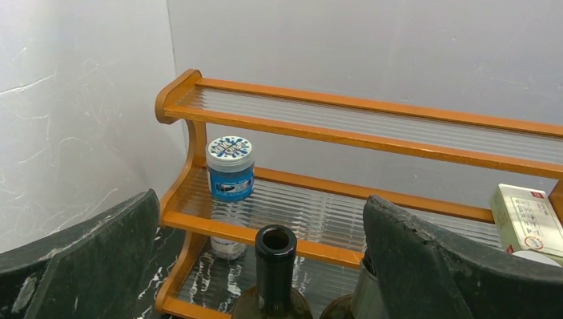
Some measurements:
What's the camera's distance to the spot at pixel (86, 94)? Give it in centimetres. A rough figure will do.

approx. 44 centimetres

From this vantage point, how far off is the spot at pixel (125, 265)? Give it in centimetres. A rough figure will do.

approx. 11 centimetres

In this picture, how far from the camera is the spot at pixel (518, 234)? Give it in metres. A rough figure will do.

approx. 0.40 metres

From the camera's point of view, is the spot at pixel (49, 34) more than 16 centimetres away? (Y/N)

Y

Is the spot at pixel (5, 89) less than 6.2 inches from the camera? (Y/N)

N

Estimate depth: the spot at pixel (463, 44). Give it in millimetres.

approx. 520 millimetres

